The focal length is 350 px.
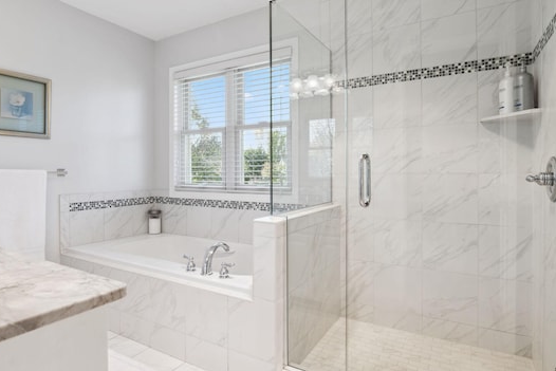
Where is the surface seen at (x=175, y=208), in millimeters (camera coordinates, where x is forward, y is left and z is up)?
(3456, 1030, -232)

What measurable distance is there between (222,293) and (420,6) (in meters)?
2.03

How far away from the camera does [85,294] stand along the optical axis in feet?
2.21

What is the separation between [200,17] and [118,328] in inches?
104

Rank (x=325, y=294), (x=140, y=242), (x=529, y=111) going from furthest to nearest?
(x=140, y=242)
(x=325, y=294)
(x=529, y=111)

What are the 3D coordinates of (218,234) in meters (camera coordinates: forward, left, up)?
(3.19, 0.55, -0.44)

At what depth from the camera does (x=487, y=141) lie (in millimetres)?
1922

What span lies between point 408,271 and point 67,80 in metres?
2.94

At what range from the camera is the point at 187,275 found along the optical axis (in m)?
2.16

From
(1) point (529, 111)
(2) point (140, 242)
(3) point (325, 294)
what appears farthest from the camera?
(2) point (140, 242)

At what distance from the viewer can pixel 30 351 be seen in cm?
61

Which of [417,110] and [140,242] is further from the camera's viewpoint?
[140,242]

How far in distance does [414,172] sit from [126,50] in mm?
2801

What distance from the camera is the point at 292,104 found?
6.85 feet

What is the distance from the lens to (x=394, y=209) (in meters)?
2.30

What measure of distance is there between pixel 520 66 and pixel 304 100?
43.1 inches

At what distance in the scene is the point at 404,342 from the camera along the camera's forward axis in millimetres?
2074

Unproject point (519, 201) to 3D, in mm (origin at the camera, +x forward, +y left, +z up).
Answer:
(1804, -1181, -75)

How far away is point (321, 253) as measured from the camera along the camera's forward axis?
217cm

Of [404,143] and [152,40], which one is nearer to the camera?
[404,143]

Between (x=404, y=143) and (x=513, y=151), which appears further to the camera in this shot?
(x=404, y=143)

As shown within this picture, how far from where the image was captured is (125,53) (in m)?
3.22

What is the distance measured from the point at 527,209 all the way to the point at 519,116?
1.50 ft
